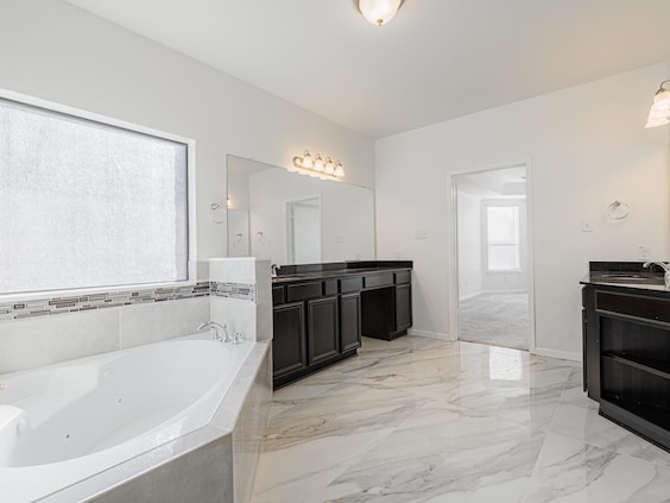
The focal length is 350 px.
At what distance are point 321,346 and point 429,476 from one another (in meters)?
1.55

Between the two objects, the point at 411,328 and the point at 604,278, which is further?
the point at 411,328

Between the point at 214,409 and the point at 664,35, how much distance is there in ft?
12.1

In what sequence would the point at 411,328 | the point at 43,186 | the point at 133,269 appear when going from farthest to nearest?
the point at 411,328 → the point at 133,269 → the point at 43,186

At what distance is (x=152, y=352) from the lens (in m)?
2.20

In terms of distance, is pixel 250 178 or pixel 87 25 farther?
pixel 250 178

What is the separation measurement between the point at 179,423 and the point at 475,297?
7430 millimetres

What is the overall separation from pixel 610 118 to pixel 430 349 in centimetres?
270

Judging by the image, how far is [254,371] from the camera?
1.75 m

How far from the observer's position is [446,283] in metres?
4.12

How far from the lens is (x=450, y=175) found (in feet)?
13.3

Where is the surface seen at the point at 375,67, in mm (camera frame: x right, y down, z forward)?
(330, -1488, 2850)

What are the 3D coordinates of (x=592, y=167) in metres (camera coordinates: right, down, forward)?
(2.34, -0.77, 3.22)

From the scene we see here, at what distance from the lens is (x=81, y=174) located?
2227mm

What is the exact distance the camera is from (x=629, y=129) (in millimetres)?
3034

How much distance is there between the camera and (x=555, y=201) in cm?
342

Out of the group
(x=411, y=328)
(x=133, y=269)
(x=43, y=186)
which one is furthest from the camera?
(x=411, y=328)

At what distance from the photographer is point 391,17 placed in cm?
211

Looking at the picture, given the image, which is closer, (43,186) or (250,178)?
(43,186)

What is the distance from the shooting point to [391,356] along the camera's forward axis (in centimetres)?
355

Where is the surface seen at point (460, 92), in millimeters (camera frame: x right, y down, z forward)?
(1181, -1503, 3335)

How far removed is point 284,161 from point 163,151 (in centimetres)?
112

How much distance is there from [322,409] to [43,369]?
5.30ft
